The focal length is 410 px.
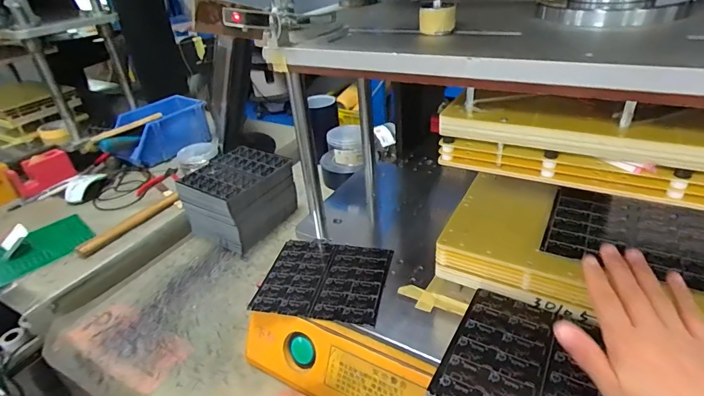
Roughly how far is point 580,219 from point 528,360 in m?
0.185

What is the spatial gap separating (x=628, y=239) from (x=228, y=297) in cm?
54.3

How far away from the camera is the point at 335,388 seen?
1.545 feet

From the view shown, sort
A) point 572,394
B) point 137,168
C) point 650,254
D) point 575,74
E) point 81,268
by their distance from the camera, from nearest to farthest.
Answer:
point 575,74 < point 572,394 < point 650,254 < point 81,268 < point 137,168

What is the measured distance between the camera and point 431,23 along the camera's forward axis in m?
0.395

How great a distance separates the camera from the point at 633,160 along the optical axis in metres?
0.319

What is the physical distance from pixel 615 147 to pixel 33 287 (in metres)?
0.827

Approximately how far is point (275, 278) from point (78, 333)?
303 millimetres

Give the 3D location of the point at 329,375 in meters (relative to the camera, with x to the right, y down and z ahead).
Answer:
(-0.026, 0.206, 0.473)

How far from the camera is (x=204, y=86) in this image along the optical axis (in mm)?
1290

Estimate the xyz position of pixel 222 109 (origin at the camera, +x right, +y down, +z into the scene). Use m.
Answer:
(-0.291, -0.200, 0.918)

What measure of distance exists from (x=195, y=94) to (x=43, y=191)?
547 millimetres

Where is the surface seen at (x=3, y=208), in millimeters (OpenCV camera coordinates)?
(-713, 21, 831)

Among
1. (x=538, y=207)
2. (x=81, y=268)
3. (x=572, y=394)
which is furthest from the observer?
(x=81, y=268)

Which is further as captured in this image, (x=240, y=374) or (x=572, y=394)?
(x=240, y=374)

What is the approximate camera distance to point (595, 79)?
0.992 feet

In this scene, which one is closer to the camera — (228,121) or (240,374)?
(240,374)

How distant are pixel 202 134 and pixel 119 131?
8.01 inches

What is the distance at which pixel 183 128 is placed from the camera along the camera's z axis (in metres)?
1.009

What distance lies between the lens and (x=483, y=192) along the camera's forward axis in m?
0.538

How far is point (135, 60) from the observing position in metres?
1.097

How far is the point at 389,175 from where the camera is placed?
77.7cm

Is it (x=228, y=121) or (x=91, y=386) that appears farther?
(x=228, y=121)
